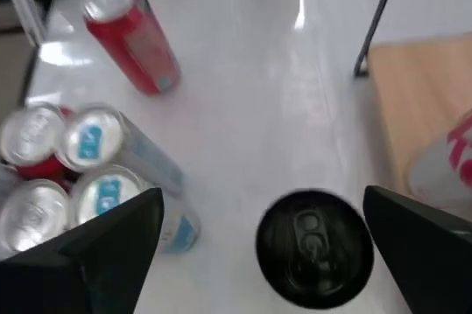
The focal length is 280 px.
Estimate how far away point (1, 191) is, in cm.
20.1
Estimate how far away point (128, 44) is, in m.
0.27
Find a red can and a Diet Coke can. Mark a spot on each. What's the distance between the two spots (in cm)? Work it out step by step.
Red can: at (121, 21), depth ~ 25.3 cm
Diet Coke can: at (463, 175), depth ~ 17.0 cm
Offset in the image plane ~ 27.5 cm
Depth offset = 25.3 - 17.0 = 8.3 cm
Straight-line distance = sqrt(offset in the image plane**2 + depth offset**2) = sqrt(27.5**2 + 8.3**2) = 28.7 cm
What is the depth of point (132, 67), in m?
0.30
